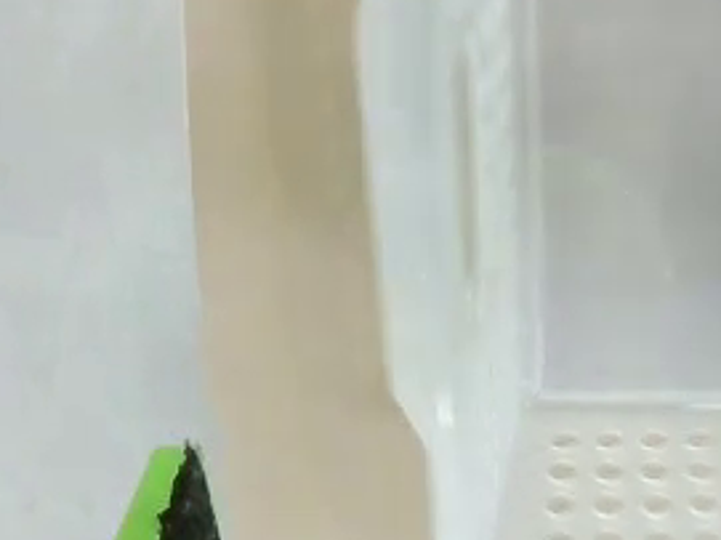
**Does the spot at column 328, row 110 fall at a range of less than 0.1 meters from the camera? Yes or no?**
No

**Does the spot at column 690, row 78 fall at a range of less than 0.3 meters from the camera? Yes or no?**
Yes

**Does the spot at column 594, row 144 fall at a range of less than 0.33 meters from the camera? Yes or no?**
Yes

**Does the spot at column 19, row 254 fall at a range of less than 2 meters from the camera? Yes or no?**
Yes

